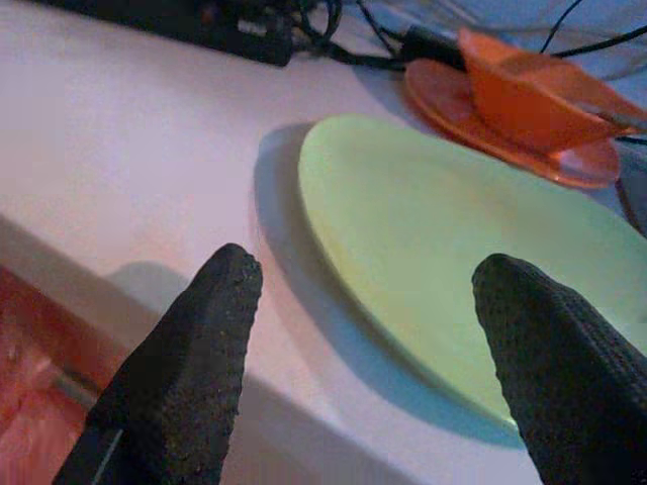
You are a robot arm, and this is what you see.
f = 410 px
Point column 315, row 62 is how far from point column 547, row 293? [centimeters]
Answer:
36.5
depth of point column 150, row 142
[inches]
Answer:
8.5
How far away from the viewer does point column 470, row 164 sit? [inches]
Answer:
11.5
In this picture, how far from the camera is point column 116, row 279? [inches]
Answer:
6.2
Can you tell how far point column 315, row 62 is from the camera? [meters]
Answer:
0.387
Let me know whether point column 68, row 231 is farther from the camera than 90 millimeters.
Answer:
Yes.
